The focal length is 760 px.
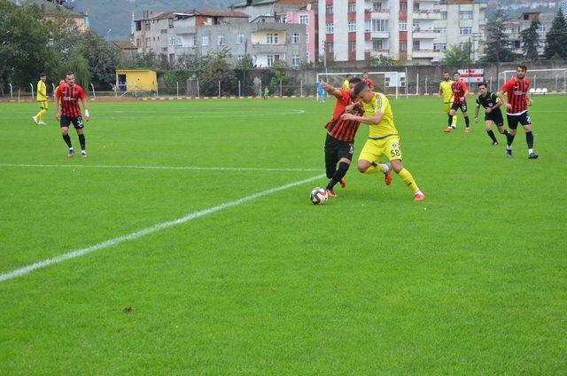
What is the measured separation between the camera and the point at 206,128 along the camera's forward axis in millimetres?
30062

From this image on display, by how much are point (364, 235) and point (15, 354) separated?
4906 millimetres

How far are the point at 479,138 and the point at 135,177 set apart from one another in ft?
42.1

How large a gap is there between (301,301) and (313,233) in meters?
2.89

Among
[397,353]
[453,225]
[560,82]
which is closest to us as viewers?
[397,353]

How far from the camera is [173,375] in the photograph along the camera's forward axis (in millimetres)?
5203

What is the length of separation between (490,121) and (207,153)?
26.5 ft

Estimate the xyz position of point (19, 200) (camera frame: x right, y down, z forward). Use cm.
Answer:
(-436, 21, 1246)

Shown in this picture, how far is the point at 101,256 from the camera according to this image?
27.8 ft

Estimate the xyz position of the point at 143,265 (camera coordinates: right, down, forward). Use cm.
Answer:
(-149, 82, 804)

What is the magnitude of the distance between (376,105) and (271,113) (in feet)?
102

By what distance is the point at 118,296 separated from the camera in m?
6.93

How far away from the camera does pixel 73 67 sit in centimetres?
7912

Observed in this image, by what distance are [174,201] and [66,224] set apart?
2245 millimetres

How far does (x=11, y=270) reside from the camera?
7.91 meters

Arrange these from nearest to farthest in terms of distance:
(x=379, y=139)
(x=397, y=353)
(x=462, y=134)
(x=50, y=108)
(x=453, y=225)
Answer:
(x=397, y=353)
(x=453, y=225)
(x=379, y=139)
(x=462, y=134)
(x=50, y=108)

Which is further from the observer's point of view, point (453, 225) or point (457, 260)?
point (453, 225)

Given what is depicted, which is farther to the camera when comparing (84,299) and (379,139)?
(379,139)

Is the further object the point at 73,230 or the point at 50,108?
the point at 50,108

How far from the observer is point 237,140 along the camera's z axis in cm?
2414

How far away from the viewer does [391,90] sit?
75.8 meters

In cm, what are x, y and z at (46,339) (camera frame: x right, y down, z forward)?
(-185, 118, 589)

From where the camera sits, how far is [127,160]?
18812 millimetres
